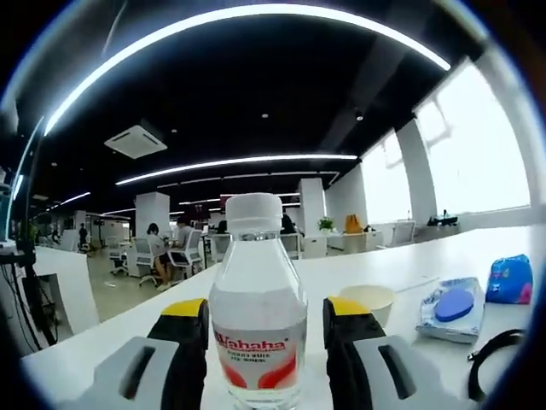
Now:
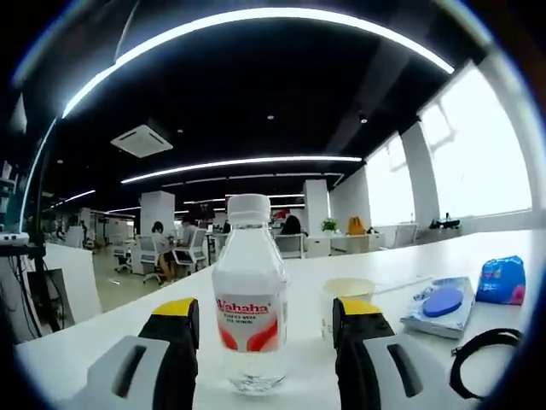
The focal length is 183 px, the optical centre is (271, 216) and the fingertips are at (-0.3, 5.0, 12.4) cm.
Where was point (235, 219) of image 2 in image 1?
[237, 227]
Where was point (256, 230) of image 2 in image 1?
[265, 241]
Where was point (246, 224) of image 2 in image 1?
[253, 234]
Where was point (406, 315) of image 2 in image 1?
[420, 322]
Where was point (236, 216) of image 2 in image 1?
[239, 223]
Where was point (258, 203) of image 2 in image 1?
[266, 208]
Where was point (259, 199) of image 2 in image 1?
[268, 203]
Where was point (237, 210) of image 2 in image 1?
[240, 216]
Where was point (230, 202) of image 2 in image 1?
[229, 205]
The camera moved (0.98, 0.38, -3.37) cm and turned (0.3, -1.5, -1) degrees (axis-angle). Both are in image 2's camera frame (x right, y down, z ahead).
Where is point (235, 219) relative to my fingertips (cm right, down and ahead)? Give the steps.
Same point in image 1: (237, 227)
Lens distortion: small
Corrected for the turn = (237, 227) rotated by (-0.3, 1.5, 1) degrees = (242, 227)
Shift in y = 227 - 219 = 8 px, too small to triangulate
Depth by eye ≈ 13.0 cm
Right of the camera = (x - centre x) * depth / focal length = (235 - 271) * 13.0 / 183 = -2.6 cm
Down from the camera = (y - centre y) * depth / focal length = (219 - 216) * 13.0 / 183 = 0.2 cm
From the fingertips = (right, down, depth) - fingertips = (-2.6, 0.2, 13.0) - (-0.3, 5.0, 12.4) = (-2.3, -4.8, 0.6) cm
Would the fingertips close on that exact spot? no
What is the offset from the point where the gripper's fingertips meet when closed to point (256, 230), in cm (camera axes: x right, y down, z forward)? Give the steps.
Same point in image 1: (265, 241)
Lens distortion: small
Corrected for the turn = (265, 241) rotated by (-0.3, 1.5, 1) degrees = (269, 242)
Shift in x = 269 - 256 = 13 px
Pixels from centre = 269 - 271 = -2 px
Depth = (focal length * move right - pixels from centre * move ahead) / shift = (183 * 0.98 - (-2) * (-3.37)) / 13 = (179.34 - 6.74) / 13 = 172.6 / 13 = 13.3 cm
Right of the camera = (x - centre x) * depth / focal length = (256 - 271) * 13.3 / 183 = -1.1 cm
Down from the camera = (y - centre y) * depth / focal length = (230 - 216) * 13.3 / 183 = 1.0 cm
From the fingertips = (right, down, depth) - fingertips = (-1.1, 1.0, 13.3) - (-0.3, 5.0, 12.4) = (-0.8, -4.0, 0.9) cm
Would the fingertips close on that exact spot? no
